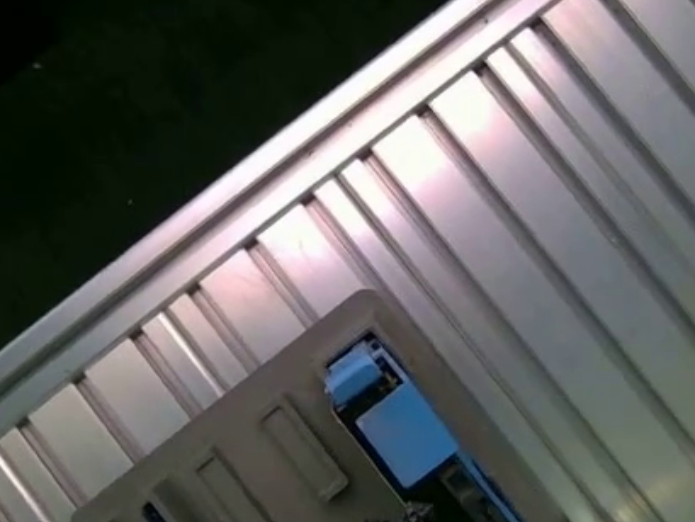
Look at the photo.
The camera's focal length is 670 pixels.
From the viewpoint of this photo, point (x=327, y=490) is 34.1 centimetres away.
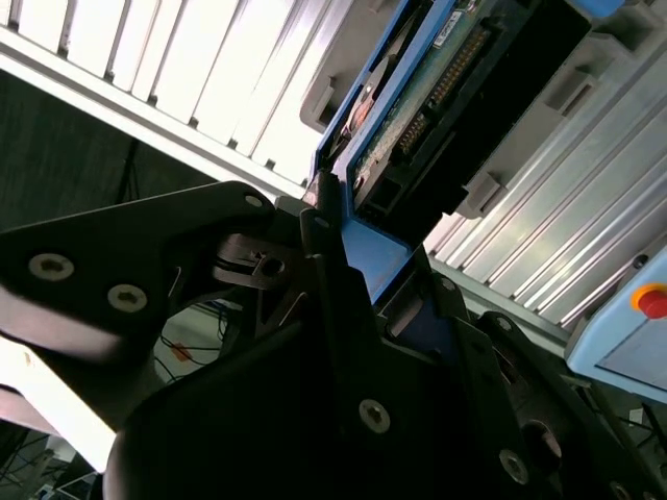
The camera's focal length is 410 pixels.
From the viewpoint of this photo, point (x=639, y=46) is 30.5 centimetres away.
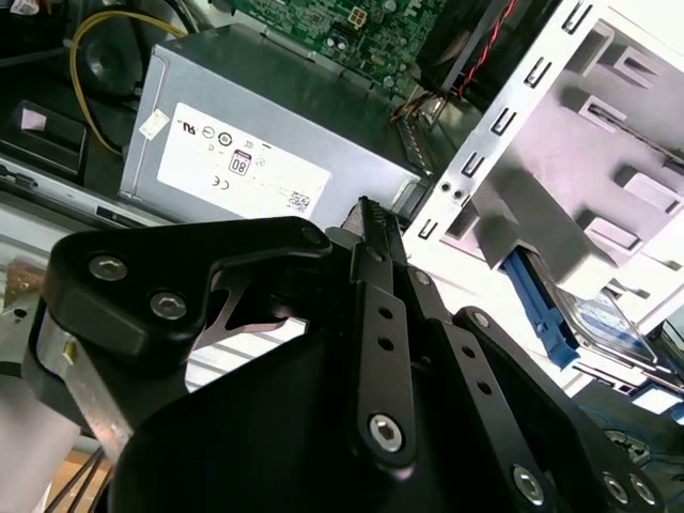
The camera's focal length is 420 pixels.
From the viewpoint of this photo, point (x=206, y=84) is 18.7 centimetres away.
